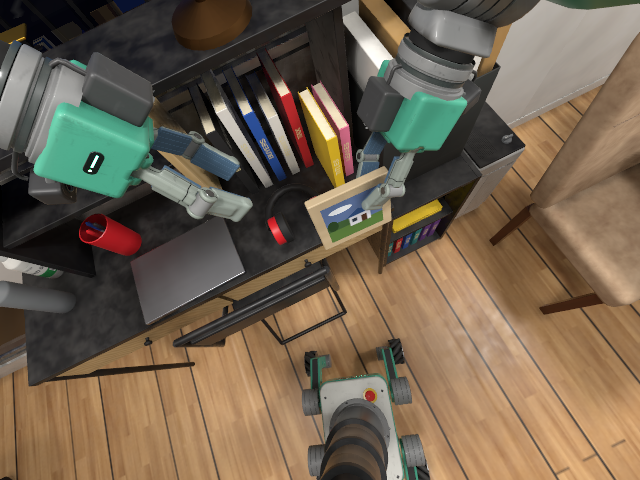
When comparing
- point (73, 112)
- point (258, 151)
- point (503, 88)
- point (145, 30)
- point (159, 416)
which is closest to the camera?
point (73, 112)

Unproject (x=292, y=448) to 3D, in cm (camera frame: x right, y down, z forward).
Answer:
(-12.3, 93.5, 136.0)

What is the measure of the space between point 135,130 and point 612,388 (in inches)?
71.72

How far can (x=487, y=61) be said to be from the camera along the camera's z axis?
679 mm

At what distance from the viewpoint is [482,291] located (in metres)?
1.45

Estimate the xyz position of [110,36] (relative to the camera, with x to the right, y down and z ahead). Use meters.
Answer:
(-0.374, -0.363, 0.541)

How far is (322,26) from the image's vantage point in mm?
608

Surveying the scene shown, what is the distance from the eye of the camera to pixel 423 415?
1.32 metres

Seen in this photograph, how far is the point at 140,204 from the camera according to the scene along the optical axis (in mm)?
958

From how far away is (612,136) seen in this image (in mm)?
781

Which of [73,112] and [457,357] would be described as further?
[457,357]

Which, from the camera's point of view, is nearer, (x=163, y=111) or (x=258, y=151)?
(x=163, y=111)

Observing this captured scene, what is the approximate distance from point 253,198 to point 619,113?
929 mm

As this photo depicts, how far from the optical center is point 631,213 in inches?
39.68

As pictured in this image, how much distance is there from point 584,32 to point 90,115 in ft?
5.81

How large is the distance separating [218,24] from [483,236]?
4.866 ft

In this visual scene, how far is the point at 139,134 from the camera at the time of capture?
0.670 feet

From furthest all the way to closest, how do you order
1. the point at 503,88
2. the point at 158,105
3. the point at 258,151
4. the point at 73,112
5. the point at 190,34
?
1. the point at 503,88
2. the point at 258,151
3. the point at 158,105
4. the point at 190,34
5. the point at 73,112

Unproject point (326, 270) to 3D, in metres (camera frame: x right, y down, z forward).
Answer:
(0.016, 0.073, 0.728)

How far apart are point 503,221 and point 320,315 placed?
3.433 feet

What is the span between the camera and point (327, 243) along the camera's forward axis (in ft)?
1.33

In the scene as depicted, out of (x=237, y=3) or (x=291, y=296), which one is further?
(x=291, y=296)

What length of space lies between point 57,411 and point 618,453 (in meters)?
2.57
